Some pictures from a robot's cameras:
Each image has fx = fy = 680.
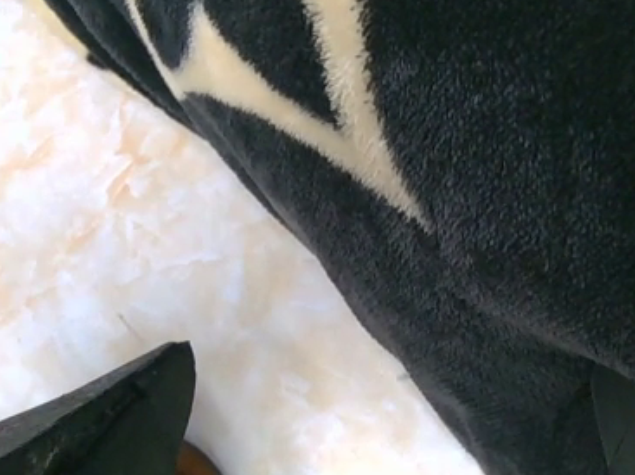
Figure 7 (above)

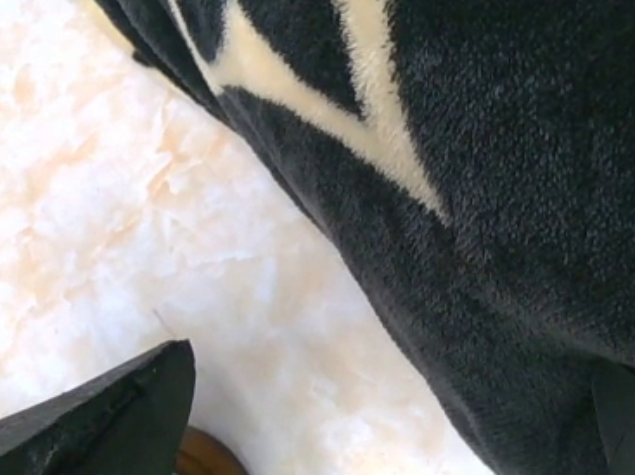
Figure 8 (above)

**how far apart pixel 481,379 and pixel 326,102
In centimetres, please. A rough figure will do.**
About 7 cm

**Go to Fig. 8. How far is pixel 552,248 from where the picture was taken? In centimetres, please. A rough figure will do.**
About 11 cm

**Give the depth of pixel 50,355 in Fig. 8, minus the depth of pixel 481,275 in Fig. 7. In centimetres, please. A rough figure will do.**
26 cm

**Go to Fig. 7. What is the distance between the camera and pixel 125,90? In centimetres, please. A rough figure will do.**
About 38 cm

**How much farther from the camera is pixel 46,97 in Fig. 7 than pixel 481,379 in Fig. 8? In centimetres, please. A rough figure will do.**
24 cm

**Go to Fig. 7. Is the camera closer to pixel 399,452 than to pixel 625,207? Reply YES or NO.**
NO

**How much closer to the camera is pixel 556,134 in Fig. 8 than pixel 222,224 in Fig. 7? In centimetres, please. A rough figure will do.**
26 cm

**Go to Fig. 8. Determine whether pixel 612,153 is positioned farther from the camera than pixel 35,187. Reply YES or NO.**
NO

